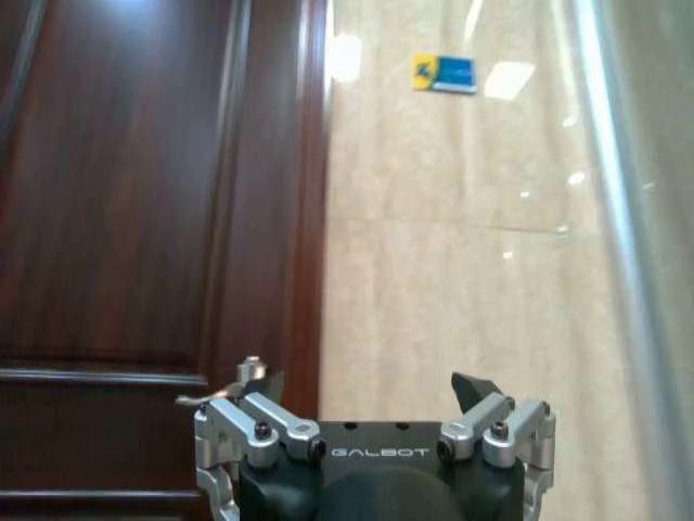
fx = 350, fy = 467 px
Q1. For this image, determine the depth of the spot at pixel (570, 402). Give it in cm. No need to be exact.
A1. 54 centimeters

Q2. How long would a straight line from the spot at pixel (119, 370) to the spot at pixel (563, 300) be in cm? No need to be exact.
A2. 76 centimeters

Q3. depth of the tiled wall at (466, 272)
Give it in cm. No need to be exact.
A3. 58 centimeters

